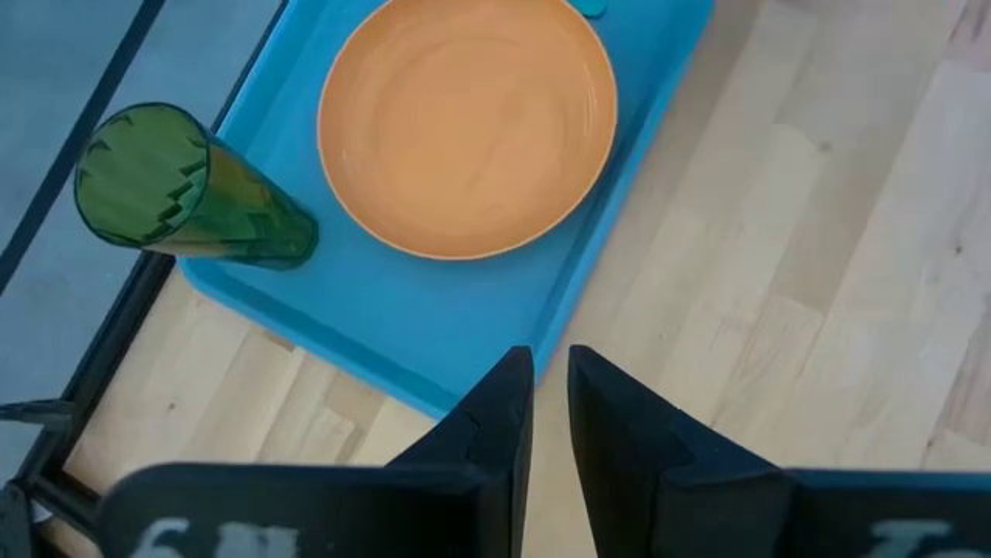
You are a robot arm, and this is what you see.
### If the green cup is the target, which direction of camera turn would correct the aim, right or left?
left

### Does the green cup fall inside the left half of the frame?
yes

